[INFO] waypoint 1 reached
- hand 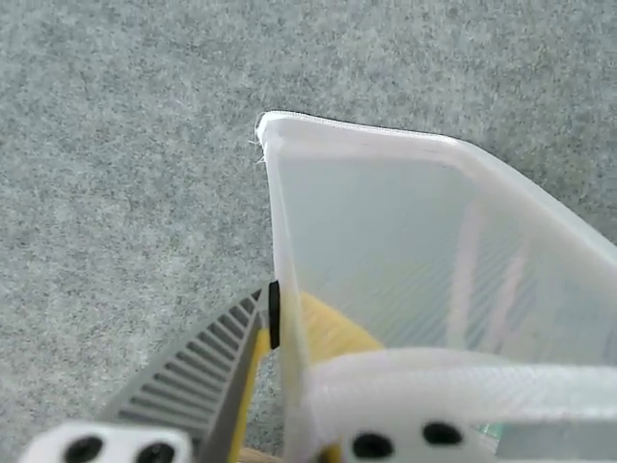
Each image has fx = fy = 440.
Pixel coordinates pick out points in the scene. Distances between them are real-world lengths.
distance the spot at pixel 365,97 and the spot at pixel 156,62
12.2 centimetres.

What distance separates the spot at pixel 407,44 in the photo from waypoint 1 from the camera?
26.2 centimetres.

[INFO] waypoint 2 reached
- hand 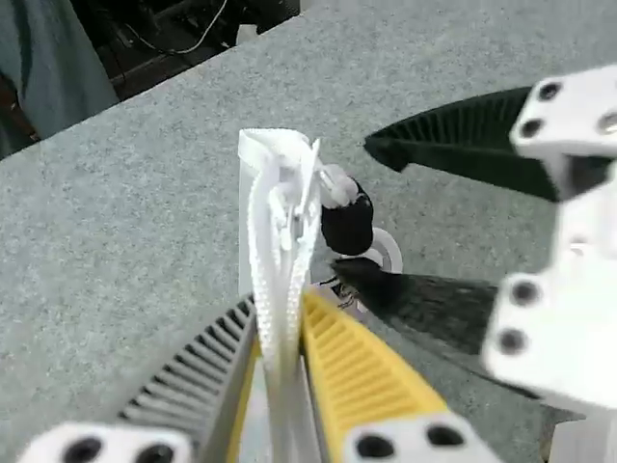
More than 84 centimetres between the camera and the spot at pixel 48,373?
No.

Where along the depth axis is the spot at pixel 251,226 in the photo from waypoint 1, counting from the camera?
26.7 centimetres.

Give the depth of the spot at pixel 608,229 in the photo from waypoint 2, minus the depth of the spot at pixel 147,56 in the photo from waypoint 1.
-15.8 centimetres.

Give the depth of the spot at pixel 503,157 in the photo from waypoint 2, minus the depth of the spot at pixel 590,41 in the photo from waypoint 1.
-14.1 centimetres.

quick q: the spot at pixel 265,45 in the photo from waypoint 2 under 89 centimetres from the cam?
Yes.

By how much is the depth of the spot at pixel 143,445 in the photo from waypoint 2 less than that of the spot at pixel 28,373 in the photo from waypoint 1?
19.4 centimetres.

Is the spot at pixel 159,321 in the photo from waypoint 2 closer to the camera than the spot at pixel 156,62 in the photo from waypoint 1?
No.

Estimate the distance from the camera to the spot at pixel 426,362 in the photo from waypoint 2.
35.6 centimetres.

